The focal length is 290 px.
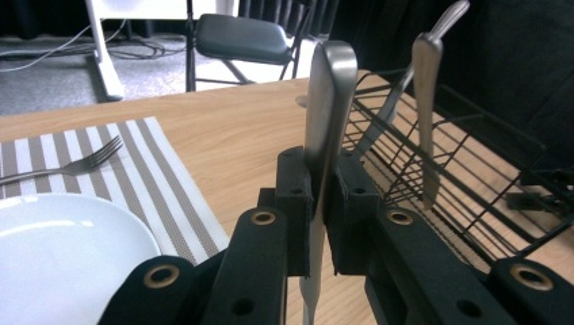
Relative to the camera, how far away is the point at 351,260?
8.2cm

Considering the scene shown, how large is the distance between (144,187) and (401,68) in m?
1.52

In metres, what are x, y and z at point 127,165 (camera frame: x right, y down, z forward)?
(-0.181, 0.003, 0.333)

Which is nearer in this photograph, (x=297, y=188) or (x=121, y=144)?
(x=297, y=188)

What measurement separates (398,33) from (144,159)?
1.53 metres

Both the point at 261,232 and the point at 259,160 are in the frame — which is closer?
the point at 261,232

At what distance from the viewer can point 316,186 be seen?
89mm

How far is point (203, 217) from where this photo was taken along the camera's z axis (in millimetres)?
302

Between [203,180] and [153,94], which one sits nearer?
[203,180]

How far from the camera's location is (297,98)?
0.53 meters

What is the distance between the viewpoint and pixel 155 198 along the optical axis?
12.11 inches

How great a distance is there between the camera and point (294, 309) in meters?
0.25

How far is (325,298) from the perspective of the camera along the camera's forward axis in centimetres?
26.4

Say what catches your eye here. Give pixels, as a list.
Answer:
- knife [328,102]

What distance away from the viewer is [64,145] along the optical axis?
1.104 ft

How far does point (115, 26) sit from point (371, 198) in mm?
2200

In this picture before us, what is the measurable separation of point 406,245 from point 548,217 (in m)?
0.50

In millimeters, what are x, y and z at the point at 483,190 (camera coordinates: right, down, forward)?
(296, 41, 439)
